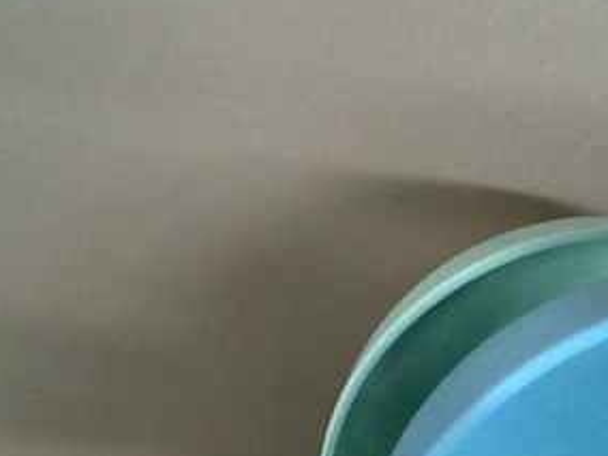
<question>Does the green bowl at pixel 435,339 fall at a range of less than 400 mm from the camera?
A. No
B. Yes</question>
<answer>B. Yes</answer>
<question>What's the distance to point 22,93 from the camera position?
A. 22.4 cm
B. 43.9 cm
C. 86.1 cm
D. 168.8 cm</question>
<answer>A. 22.4 cm</answer>
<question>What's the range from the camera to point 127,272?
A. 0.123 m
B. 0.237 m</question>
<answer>B. 0.237 m</answer>
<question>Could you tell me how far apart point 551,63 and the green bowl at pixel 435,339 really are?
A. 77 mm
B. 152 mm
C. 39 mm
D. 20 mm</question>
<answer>A. 77 mm</answer>
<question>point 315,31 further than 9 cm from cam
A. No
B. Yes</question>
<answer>B. Yes</answer>
